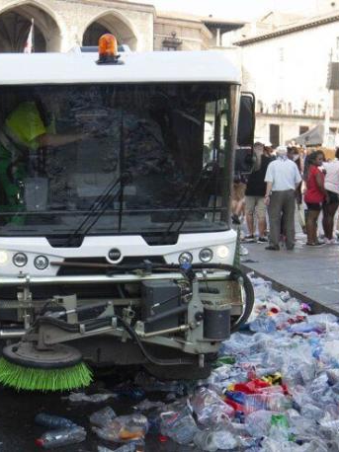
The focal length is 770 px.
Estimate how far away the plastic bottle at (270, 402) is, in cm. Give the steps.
Opposite edges: (245, 402), (289, 401)
True size ~ 32.8 cm
Size in the image = sqrt((289 - 245)**2 + (402 - 401)**2) = 44 px
Depth = focal length * true size / size in the image = 770 * 32.8 / 44 = 574.0 cm
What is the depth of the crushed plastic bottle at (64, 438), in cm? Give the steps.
Opposite edges: (36, 442), (86, 432)
True size ~ 34.8 cm
Size in the image = sqrt((86 - 36)**2 + (442 - 432)**2) = 51 px
Depth = focal length * true size / size in the image = 770 * 34.8 / 51 = 525.4 cm
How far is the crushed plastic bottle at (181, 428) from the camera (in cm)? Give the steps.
Opposite edges: (160, 429), (198, 429)
True size ~ 27.0 cm
Size in the image = 198 - 160 = 38 px
Depth = focal length * true size / size in the image = 770 * 27.0 / 38 = 547.1 cm
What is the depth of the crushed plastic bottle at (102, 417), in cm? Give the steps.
Opposite edges: (90, 424), (114, 411)
True size ~ 19.5 cm
Size in the image = sqrt((114 - 90)**2 + (424 - 411)**2) = 27 px
Depth = focal length * true size / size in the image = 770 * 19.5 / 27 = 556.1 cm
